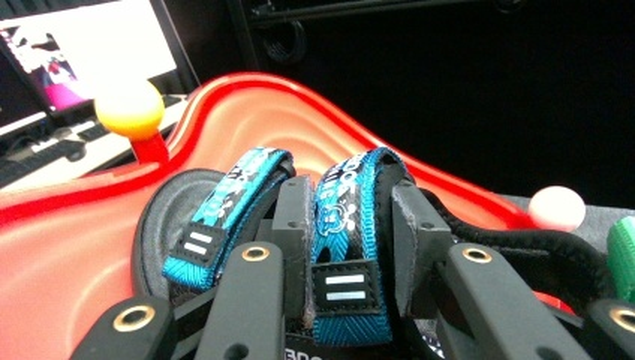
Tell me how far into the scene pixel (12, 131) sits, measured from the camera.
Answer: That's 1.3 m.
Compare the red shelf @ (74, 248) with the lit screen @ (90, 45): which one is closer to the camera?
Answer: The red shelf is nearer the lens.
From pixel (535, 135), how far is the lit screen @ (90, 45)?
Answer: Around 1.8 m, point to point.
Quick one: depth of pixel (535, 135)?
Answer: About 1.2 m from the camera.
